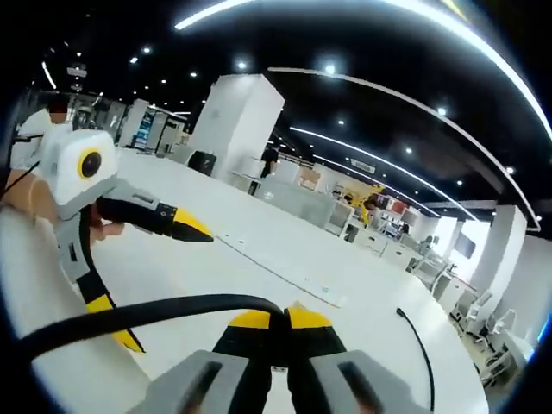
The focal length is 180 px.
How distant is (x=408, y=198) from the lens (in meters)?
4.746

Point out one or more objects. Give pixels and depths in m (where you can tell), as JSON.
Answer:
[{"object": "black data cable", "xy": [147, 317]}, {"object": "flat strip", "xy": [285, 274], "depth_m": 0.332}]

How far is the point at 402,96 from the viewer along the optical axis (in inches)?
63.48

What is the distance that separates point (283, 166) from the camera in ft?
7.879

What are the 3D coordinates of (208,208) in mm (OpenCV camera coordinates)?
(-215, -33, 531)

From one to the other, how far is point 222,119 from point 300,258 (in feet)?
9.926

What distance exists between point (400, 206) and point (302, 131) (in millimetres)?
4084

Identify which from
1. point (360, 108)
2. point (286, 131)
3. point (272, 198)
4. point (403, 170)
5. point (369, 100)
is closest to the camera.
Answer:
point (272, 198)

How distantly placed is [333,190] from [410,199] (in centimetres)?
264.2

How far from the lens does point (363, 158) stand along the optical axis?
4662mm

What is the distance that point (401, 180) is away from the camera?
471.0cm

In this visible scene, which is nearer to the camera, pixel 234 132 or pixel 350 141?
pixel 234 132

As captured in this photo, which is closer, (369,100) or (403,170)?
(369,100)

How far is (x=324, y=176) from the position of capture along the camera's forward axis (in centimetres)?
534.3

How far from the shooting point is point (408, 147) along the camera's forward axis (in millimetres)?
3143

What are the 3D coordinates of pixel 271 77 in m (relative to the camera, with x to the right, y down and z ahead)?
(-0.134, -2.745, 2.738)

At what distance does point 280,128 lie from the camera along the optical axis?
16.631ft

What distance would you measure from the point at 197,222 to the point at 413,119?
3602mm
